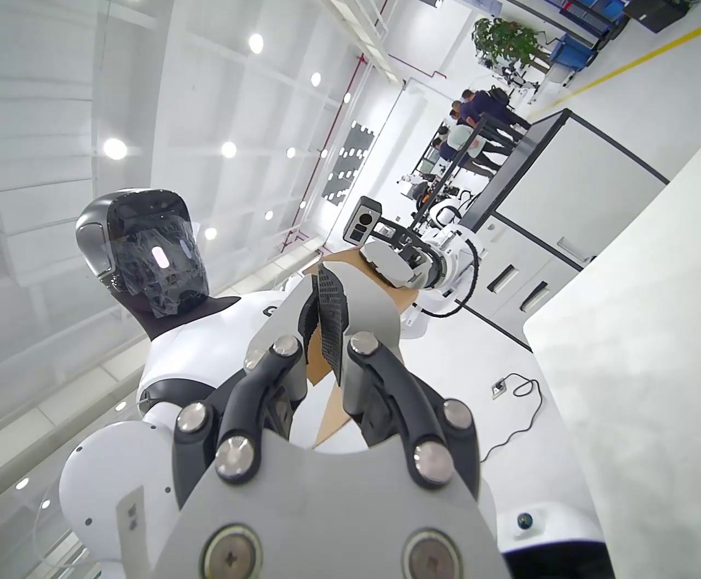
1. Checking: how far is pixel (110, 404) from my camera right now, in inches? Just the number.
149.0
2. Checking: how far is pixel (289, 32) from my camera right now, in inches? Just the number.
168.4
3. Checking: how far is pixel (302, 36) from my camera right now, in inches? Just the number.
178.1
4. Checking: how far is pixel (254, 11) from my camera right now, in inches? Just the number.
143.7
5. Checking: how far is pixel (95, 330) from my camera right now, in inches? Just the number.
153.3
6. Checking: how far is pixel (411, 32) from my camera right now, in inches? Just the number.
217.5
